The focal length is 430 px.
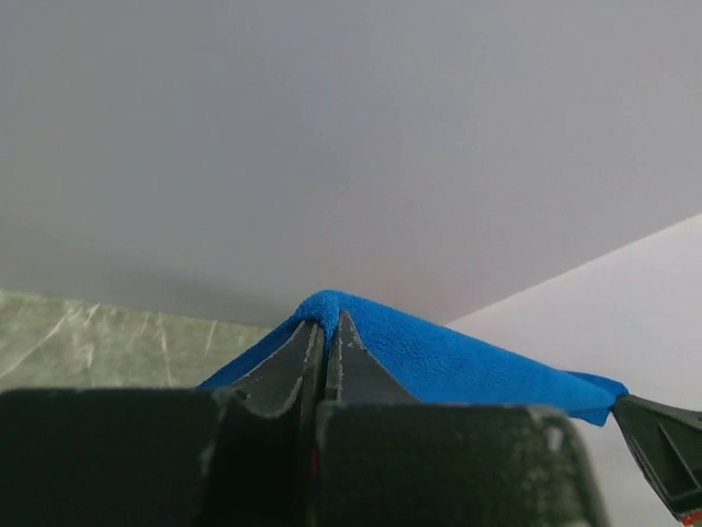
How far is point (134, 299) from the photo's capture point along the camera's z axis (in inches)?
23.31

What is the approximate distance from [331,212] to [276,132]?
14.2 cm

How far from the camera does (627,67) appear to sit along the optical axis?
0.390 meters

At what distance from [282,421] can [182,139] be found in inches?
14.31

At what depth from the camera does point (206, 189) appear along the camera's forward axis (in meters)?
0.423

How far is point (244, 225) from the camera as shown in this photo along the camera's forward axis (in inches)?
19.31

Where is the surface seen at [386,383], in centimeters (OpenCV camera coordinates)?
(0.7, 2.3, 8.3)

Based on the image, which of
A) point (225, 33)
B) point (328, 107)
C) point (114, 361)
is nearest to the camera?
point (225, 33)

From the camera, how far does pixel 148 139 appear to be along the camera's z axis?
356 mm

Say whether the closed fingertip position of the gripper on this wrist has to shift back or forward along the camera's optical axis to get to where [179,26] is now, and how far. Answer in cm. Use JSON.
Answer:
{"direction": "forward", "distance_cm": 13.0}

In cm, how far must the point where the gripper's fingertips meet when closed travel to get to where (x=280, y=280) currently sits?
49.0

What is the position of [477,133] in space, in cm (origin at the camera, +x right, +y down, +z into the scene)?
(12.9, -13.3, 43.0)

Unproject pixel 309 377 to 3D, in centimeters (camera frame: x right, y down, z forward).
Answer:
(-0.8, 2.2, 8.7)

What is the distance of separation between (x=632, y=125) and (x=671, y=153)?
0.371 feet

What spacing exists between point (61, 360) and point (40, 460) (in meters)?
0.595

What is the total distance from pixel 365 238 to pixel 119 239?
11.51 inches

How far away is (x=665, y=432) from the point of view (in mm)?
318

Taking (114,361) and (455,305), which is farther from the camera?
(455,305)

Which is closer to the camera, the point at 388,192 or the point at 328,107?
the point at 328,107

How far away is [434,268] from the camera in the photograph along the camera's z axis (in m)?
0.696

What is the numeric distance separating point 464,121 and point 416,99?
0.207 ft

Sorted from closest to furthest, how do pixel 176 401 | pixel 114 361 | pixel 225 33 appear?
pixel 176 401 < pixel 225 33 < pixel 114 361

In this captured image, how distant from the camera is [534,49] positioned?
352mm

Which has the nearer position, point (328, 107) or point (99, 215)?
point (328, 107)

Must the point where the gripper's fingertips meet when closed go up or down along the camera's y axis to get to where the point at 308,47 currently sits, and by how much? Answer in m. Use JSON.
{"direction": "up", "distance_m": 0.177}

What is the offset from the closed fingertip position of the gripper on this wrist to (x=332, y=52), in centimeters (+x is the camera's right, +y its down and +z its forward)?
(-0.6, -17.7, 16.8)

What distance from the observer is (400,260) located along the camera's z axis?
64.7 centimetres
